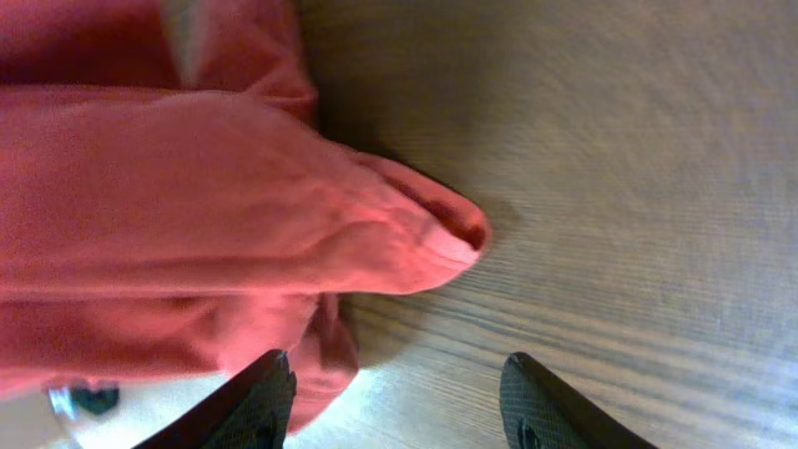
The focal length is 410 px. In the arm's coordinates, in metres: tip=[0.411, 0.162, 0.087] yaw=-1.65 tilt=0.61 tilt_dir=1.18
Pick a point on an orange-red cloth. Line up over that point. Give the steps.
Orange-red cloth: pixel (195, 220)
Going straight down, the gripper lands at: (521, 259)
Gap right in the image: about -0.093 m
Gap up in the image: about 0.022 m
Image right, in the arm's axes = (cos(yaw), sin(yaw)) = (cos(-1.65), sin(-1.65)) = (-0.079, -0.997)
Image up, in the arm's axes = (-sin(yaw), cos(yaw)) = (0.997, -0.079)
Move = gap right * image right + gap up * image up = -0.093 * (-0.079, -0.997) + 0.022 * (0.997, -0.079) = (0.029, 0.091) m
New position = tip + move = (0.411, 0.162) + (0.029, 0.091) = (0.440, 0.253) m
Length of the move = sqrt(0.029^2 + 0.091^2) = 0.096 m
Already lined up (within 0.02 m)? 0.096 >= 0.02, so no
